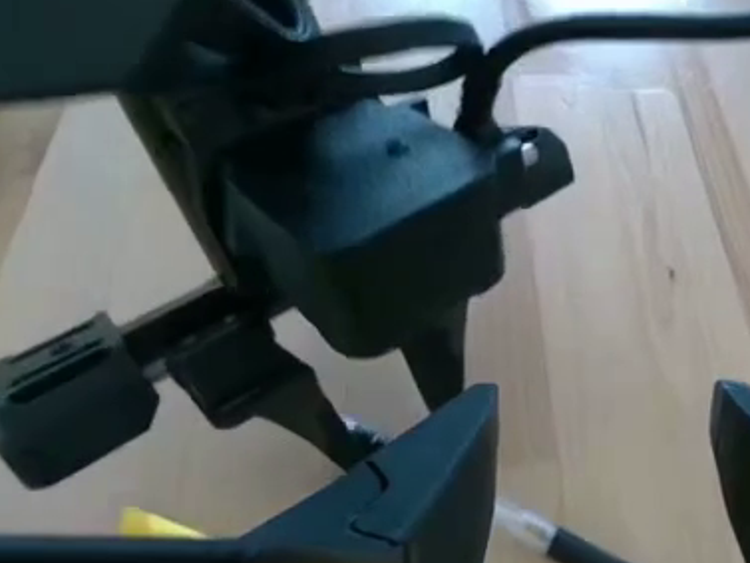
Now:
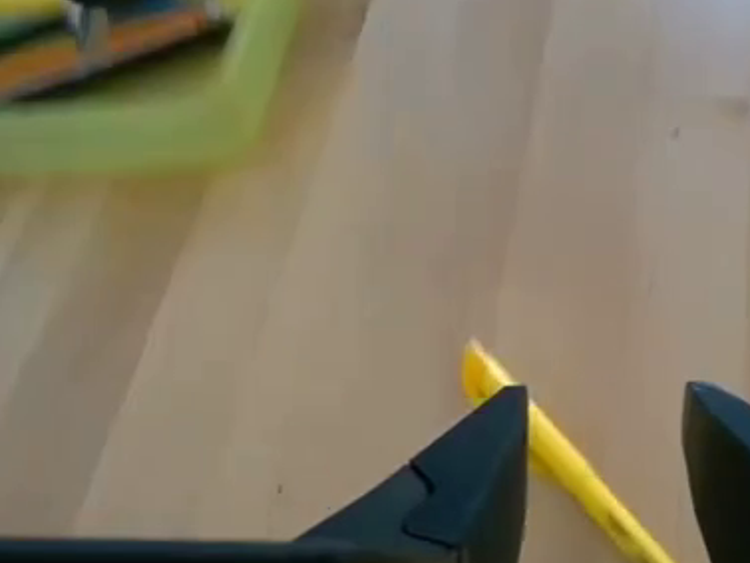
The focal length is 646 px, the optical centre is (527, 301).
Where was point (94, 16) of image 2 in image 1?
out of view
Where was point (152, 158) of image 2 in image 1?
out of view
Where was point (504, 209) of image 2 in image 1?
hidden
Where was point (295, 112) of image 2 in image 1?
out of view
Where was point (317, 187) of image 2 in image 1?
out of view
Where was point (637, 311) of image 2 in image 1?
hidden
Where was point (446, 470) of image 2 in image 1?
on the gripper
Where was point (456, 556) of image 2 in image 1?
on the gripper
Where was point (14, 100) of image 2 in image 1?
out of view
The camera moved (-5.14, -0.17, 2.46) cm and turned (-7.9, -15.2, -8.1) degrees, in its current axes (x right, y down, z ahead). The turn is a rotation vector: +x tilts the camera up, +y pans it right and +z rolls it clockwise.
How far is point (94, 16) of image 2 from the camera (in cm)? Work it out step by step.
In image 1: out of view, so can't triangulate
Estimated depth: about 32.1 cm
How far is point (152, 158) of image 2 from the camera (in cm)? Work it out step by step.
In image 1: out of view, so can't triangulate
Estimated depth: about 28.3 cm
